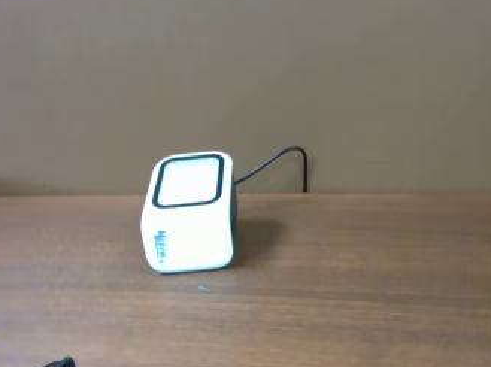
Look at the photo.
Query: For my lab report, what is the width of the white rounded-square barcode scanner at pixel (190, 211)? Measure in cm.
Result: 9.2
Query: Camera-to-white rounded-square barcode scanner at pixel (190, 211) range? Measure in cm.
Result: 48.2
